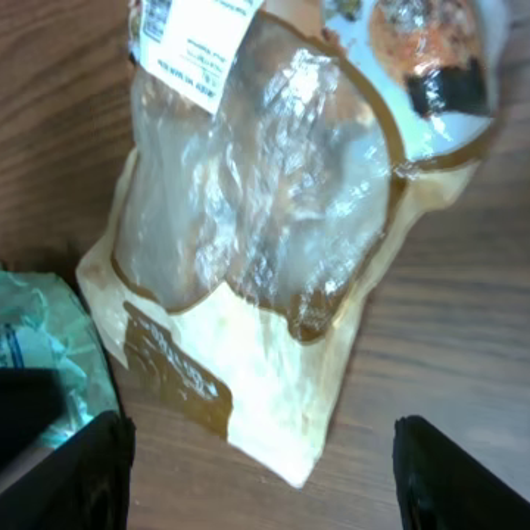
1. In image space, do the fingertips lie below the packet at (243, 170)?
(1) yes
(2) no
(1) yes
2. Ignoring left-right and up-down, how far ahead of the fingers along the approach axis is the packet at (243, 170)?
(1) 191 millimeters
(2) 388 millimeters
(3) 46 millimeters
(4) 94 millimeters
(4) 94 millimeters
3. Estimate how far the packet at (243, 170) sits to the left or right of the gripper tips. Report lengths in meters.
Left by 0.011 meters.
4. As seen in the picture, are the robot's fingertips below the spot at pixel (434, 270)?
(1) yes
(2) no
(1) yes
